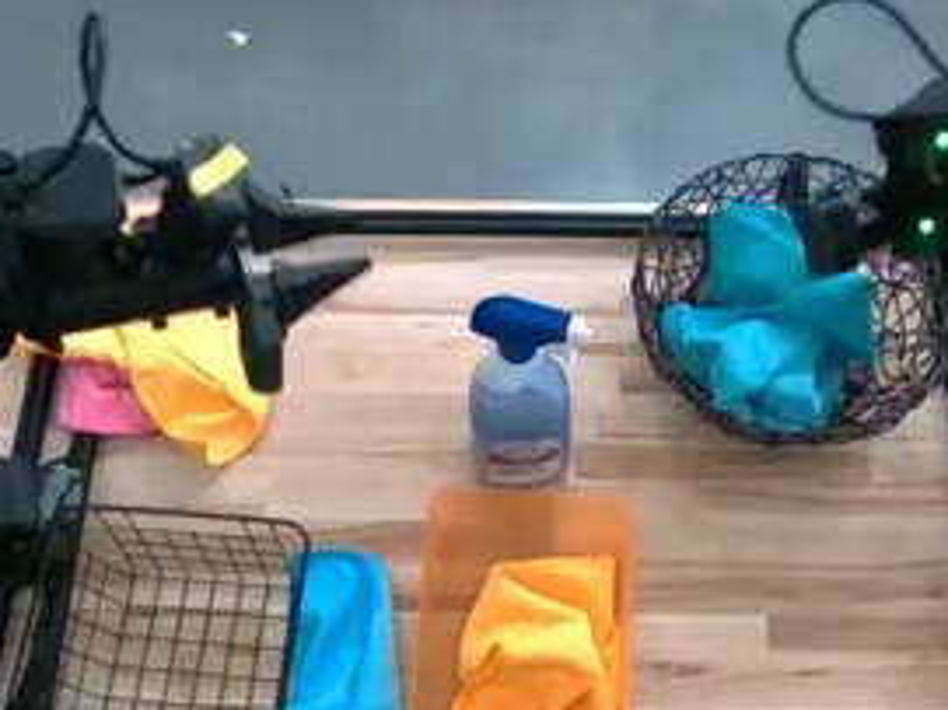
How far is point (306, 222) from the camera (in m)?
0.749
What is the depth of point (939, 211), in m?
0.778
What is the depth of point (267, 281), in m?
0.702
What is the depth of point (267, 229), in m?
0.747
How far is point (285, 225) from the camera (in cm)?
74.8
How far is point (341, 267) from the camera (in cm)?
73.2
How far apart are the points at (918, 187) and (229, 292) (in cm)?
48.2
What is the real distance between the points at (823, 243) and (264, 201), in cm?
39.4
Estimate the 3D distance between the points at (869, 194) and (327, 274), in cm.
47.0
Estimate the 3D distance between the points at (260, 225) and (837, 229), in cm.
40.7
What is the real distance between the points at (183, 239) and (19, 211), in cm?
9.6
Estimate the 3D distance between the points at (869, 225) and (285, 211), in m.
0.423
